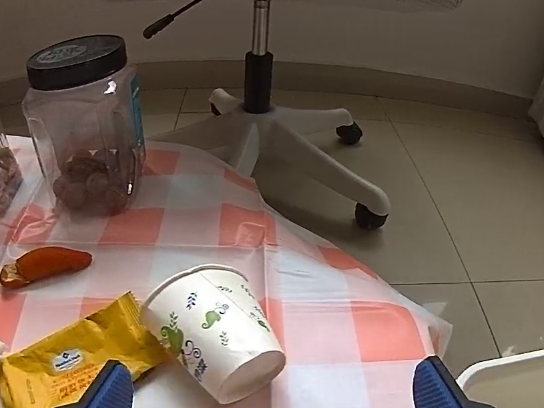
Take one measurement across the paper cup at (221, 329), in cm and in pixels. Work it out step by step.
True size ≈ 6.5 cm
Endpoints: (175, 356), (260, 307)
Apparent size = sqrt((260 - 175)^2 + (356 - 307)^2) = 98 px
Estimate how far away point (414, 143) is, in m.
1.035
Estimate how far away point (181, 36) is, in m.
1.061
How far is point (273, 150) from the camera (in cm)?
75.3
